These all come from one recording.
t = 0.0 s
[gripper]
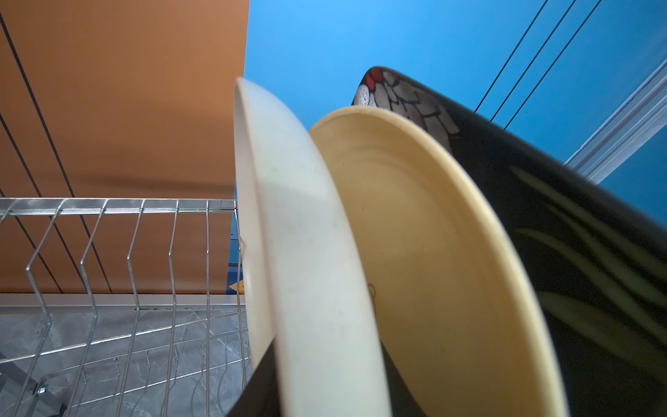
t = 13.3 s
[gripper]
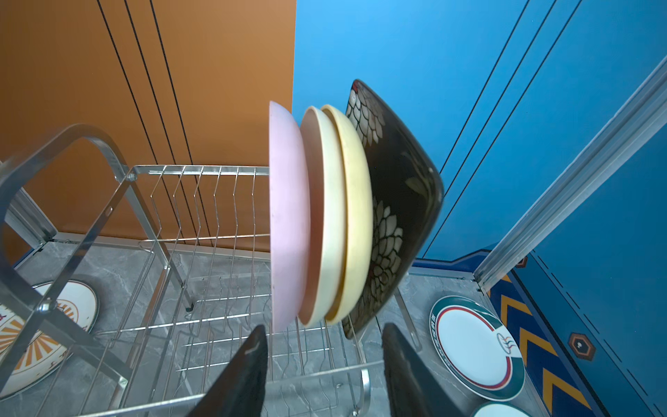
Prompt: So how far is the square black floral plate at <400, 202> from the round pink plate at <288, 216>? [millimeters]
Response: 96

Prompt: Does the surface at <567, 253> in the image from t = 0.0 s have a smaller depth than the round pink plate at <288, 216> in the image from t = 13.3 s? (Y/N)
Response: Y

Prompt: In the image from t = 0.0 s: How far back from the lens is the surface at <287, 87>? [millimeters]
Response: 280

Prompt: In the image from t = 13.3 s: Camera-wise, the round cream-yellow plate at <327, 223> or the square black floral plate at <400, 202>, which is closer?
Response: round cream-yellow plate

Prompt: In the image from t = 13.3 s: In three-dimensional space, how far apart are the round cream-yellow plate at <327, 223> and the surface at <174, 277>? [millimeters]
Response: 411

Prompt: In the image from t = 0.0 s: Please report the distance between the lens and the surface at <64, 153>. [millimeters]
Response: 281

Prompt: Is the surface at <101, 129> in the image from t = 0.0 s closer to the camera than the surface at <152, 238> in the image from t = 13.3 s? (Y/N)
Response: Y

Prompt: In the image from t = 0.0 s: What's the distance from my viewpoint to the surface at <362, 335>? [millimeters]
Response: 66

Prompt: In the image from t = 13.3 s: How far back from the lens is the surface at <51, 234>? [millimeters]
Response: 602

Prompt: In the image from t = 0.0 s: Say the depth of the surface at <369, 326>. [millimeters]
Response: 69

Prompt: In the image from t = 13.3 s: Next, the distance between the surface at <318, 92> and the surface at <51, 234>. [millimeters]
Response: 764

